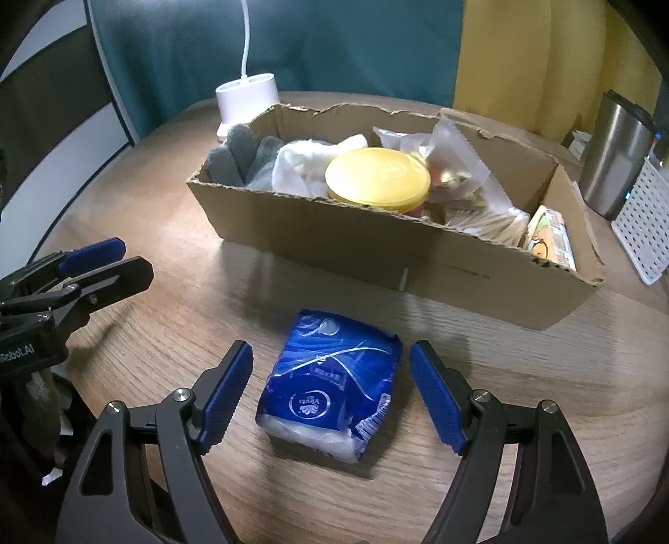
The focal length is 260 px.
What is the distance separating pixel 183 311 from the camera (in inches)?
6.51

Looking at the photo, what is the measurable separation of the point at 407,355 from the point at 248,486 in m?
0.12

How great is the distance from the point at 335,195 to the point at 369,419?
0.360ft

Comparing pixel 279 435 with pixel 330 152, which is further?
pixel 330 152

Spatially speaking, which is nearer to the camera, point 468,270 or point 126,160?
point 468,270

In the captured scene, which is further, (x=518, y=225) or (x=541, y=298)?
(x=518, y=225)

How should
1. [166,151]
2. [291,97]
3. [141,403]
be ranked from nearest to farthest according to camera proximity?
[141,403], [166,151], [291,97]

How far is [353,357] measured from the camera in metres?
0.12

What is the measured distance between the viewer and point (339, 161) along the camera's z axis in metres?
0.14

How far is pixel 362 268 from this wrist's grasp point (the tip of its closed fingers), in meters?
0.05

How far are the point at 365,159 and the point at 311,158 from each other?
3.1 cm

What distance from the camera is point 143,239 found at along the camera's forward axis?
215 millimetres

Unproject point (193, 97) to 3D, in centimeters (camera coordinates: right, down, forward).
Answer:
(-36.0, -46.1, 48.5)

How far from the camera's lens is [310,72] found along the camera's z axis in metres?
0.39

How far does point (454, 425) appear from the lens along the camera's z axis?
0.06 metres

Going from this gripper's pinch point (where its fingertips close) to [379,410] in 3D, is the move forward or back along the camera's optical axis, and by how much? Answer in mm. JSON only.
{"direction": "back", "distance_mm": 21}

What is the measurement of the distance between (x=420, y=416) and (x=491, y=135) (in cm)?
20.0

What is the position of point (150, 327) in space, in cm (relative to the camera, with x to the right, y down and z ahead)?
(-13.8, 4.0, 15.9)

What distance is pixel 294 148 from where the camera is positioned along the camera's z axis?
0.432 feet

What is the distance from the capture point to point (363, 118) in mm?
183

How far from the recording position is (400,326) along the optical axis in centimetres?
14.8

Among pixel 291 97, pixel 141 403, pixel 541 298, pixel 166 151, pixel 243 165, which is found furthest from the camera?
pixel 291 97

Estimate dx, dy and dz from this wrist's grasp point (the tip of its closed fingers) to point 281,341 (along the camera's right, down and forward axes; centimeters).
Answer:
(-3.1, 0.4, 2.0)

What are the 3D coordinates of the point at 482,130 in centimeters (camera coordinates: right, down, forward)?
(11.6, -10.9, 14.9)

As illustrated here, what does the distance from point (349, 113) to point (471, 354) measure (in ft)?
0.66

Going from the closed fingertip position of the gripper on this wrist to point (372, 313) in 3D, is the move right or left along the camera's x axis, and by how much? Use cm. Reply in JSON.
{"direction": "right", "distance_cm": 2.4}

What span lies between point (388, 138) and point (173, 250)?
0.20 m
